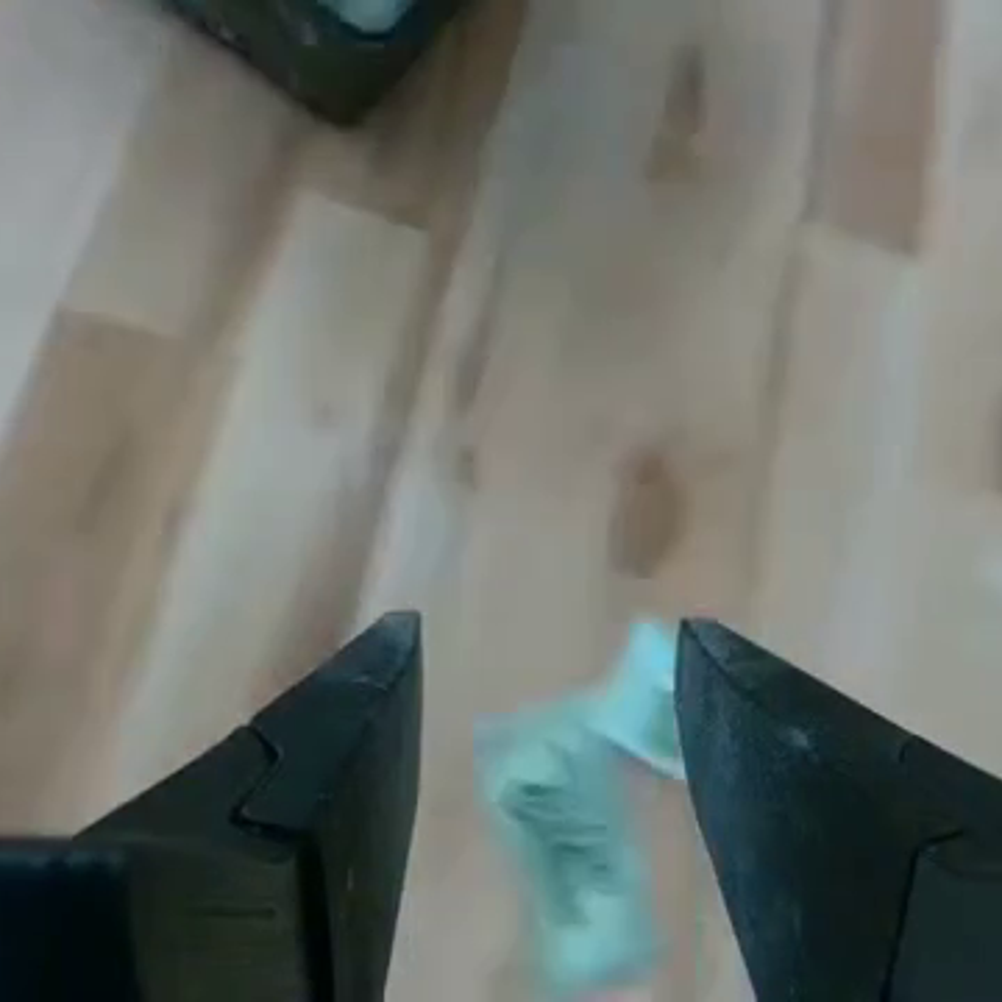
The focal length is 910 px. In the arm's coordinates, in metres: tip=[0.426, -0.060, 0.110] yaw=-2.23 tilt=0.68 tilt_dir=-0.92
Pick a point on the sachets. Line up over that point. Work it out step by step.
Sachets: pixel (574, 808)
Spot straight below the gripper: (434, 726)
Error right in the picture ≈ 0.032 m
Error up in the picture ≈ -0.018 m
Picture right, in the arm's axes = (cos(yaw), sin(yaw)) = (cos(-2.23), sin(-2.23)) = (-0.612, -0.790)
Picture up, in the arm's axes = (-sin(yaw), cos(yaw)) = (0.790, -0.612)
Move = error right · picture right + error up · picture up = 0.032 · (-0.612, -0.790) + (-0.018) · (0.790, -0.612) = (-0.034, -0.014) m
Goal = tip + move = (0.426, -0.060) + (-0.034, -0.014) = (0.392, -0.074) m
Distance to move = √((-0.034)² + (-0.014)²) = 0.037 m
Lined up before moving (within 0.02 m)? 0.037 ≥ 0.02, so no
